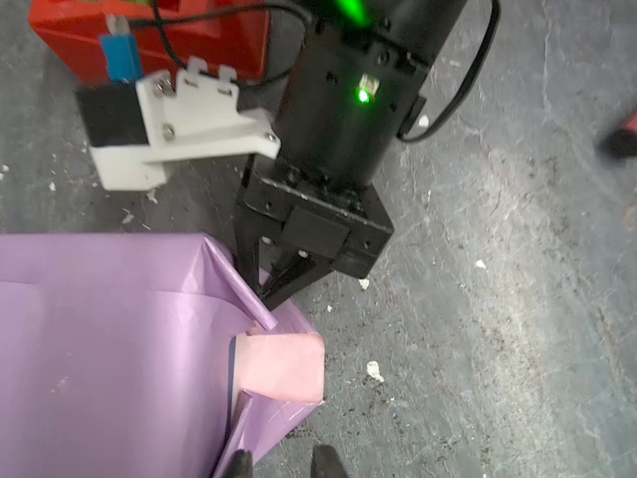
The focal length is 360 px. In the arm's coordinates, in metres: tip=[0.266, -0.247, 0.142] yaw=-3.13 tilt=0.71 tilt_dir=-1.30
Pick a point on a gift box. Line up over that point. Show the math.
Gift box: at (233, 365)
Spot straight below the gripper: (325, 406)
Offset right in the image: about -0.055 m
Offset up in the image: about 0.024 m
Image right, in the arm's axes = (cos(yaw), sin(yaw)) = (cos(-3.13), sin(-3.13)) = (-1.000, -0.012)
Image up, in the arm's axes = (-sin(yaw), cos(yaw)) = (0.012, -1.000)
Move = offset right * image right + offset up * image up = -0.055 * (-1.000, -0.012) + 0.024 * (0.012, -1.000) = (0.055, -0.023) m
New position = tip + move = (0.266, -0.247) + (0.055, -0.023) = (0.321, -0.270) m
Length of the move = sqrt(0.055^2 + (-0.023)^2) = 0.060 m
Lined up before the move (within 0.02 m)? 0.060 >= 0.02, so no
